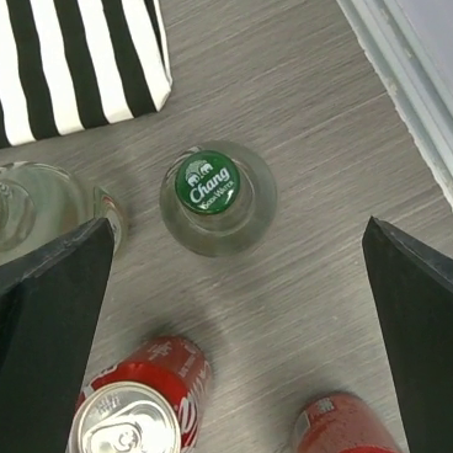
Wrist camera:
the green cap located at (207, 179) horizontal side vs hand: Left
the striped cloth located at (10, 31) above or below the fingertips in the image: Above
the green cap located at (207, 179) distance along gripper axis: 4.1 centimeters
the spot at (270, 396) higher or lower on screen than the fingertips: Lower
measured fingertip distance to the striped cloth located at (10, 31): 32.2 centimeters
